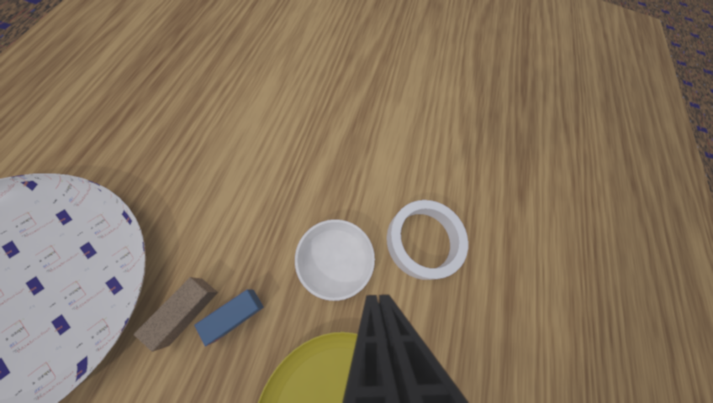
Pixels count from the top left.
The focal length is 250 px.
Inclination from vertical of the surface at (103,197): 51 deg
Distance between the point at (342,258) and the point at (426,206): 5.0in
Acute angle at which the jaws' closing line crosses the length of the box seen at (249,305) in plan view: 35 deg
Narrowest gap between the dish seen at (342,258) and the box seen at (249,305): 1.9in
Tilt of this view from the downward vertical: 22 deg
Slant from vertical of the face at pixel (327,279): 90 deg
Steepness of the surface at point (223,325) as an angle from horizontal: 1 deg
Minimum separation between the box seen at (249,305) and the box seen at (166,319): 0.5in
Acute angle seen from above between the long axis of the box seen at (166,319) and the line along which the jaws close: 52 deg
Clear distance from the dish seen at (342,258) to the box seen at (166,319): 3.5in
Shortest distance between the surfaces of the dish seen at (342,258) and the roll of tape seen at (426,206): 1.0in
